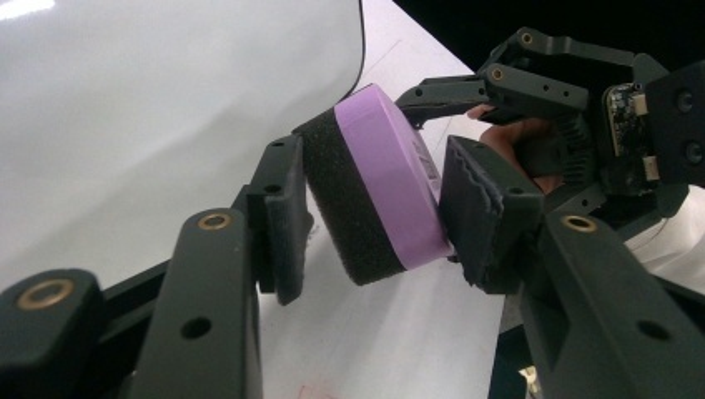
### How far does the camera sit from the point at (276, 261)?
8.4 cm.

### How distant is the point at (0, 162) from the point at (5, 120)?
1.7 cm.

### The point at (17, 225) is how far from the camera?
15.1 cm.

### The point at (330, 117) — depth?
11.3 cm.

